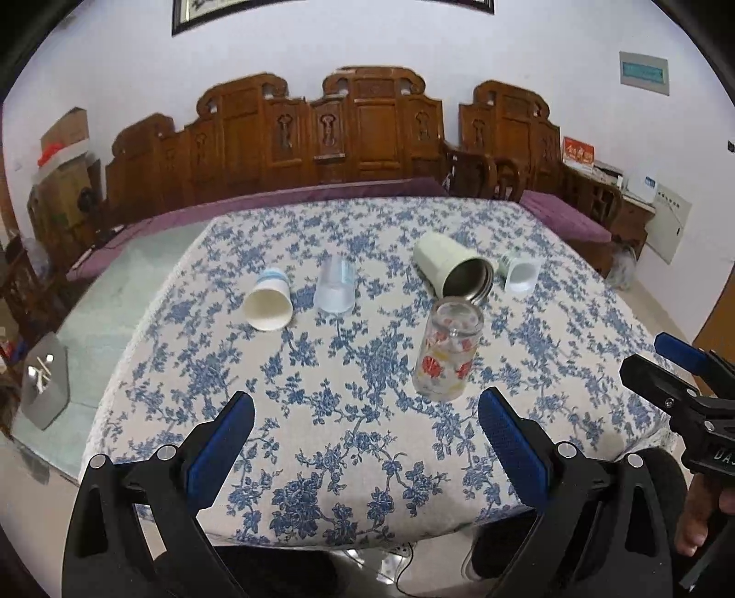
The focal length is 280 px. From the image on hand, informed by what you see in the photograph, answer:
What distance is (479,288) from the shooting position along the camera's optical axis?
41.8 cm

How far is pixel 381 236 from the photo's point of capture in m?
0.601

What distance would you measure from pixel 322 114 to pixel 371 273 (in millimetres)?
1166

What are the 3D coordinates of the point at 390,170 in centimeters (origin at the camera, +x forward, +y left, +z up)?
(131.5, -11.8, 72.6)

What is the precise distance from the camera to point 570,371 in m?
0.315

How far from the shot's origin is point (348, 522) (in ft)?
0.666

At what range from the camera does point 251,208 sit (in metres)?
1.123

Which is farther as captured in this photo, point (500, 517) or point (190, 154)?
point (190, 154)

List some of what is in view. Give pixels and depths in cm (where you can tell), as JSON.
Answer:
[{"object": "cream steel-lined tumbler", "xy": [453, 267]}, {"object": "white paper cup", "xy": [269, 301], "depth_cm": 36.9}, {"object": "small square cup", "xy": [519, 272], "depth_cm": 43.0}, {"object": "clear plastic cup", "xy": [336, 288]}, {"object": "blue-flowered tablecloth", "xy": [345, 414], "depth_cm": 29.1}]

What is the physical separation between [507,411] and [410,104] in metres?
1.543

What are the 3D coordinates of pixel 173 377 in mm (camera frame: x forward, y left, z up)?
(318, 269, -91)

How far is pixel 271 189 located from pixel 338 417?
1.354 m

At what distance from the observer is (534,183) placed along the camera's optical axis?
1.344 meters

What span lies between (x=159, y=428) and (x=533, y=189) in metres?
1.887

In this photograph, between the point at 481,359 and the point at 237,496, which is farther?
the point at 481,359

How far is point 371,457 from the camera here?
0.253 meters

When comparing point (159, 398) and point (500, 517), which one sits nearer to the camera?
point (500, 517)

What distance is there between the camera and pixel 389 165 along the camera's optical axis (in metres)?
1.302
